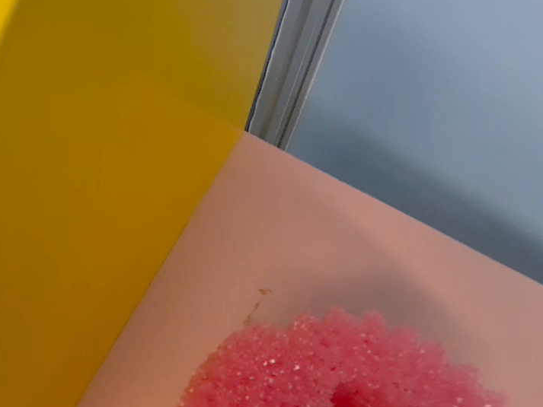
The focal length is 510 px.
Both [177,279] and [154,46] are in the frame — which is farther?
[177,279]

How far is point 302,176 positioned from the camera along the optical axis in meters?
0.24

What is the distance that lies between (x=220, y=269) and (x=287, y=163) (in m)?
0.07

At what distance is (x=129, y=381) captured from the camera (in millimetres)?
148

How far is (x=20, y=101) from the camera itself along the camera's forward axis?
0.06 m

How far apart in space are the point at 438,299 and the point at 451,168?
26.3 cm

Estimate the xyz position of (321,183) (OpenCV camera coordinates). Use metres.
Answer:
(0.022, -0.006, 0.239)

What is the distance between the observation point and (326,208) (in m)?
0.23

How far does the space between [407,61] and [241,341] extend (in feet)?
1.18

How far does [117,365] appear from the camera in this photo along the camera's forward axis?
150 millimetres

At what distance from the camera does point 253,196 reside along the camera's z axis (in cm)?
21.9

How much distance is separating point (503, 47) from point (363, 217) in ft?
0.78

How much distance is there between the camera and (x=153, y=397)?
148mm

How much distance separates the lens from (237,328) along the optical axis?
173 millimetres

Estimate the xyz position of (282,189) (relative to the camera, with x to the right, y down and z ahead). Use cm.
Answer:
(0.4, -0.4, 22.8)

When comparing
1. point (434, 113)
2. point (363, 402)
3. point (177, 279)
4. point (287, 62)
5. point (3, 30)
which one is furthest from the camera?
point (287, 62)

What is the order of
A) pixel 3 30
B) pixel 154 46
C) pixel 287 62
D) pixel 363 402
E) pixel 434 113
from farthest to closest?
pixel 287 62, pixel 434 113, pixel 363 402, pixel 154 46, pixel 3 30

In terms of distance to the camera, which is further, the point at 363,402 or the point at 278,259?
the point at 278,259

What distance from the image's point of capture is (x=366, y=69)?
46.9 cm

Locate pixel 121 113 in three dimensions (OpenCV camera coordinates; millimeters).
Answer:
(-27, -14, 93)

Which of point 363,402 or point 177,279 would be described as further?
point 177,279

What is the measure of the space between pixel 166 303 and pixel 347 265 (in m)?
0.08

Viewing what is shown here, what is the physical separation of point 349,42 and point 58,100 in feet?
1.39
